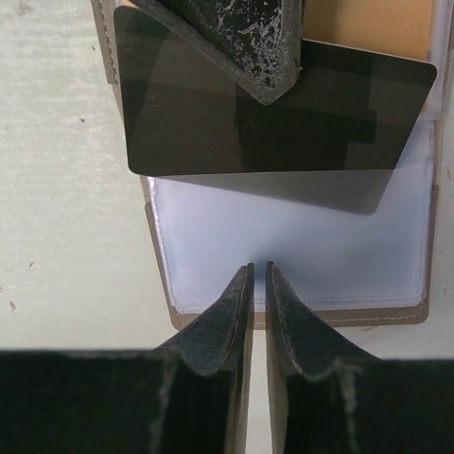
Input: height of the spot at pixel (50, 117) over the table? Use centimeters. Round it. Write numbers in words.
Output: Zero centimetres
